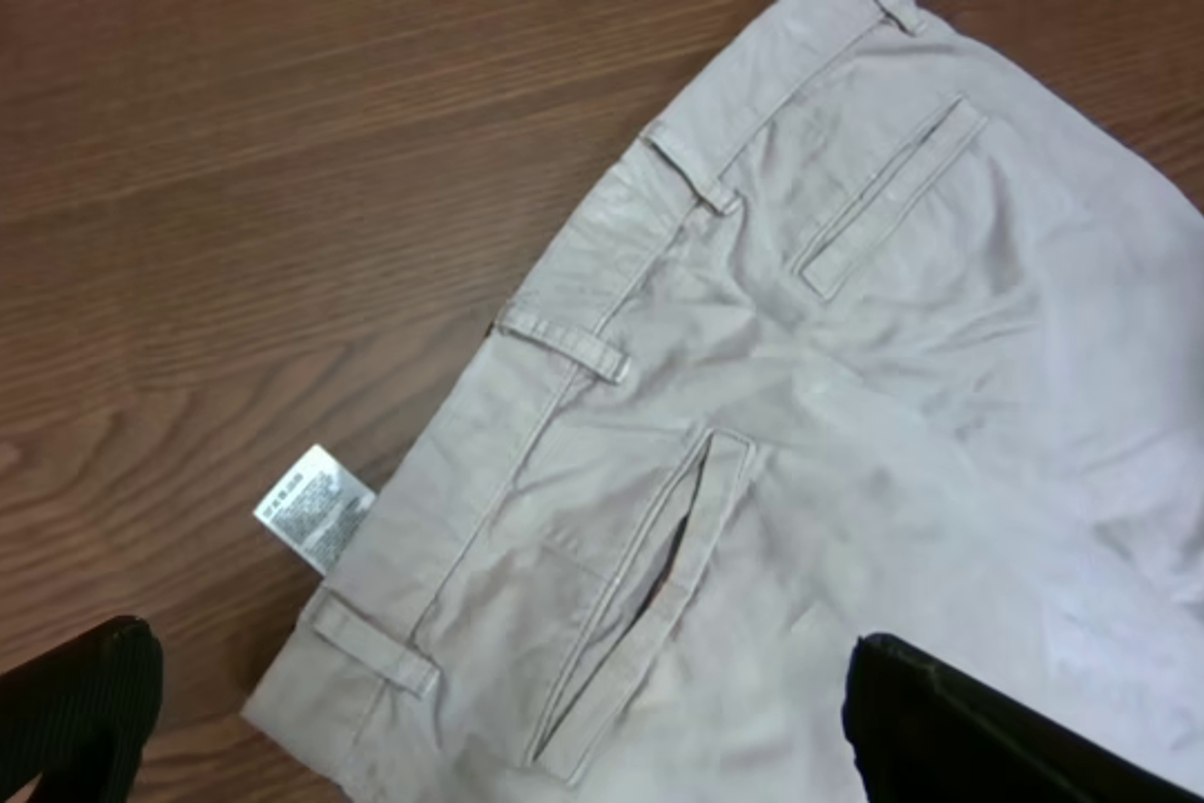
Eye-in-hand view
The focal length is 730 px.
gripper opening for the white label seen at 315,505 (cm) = 3.5
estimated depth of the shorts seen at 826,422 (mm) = 300
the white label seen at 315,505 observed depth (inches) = 11.2
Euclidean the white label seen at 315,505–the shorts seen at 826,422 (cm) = 21.1
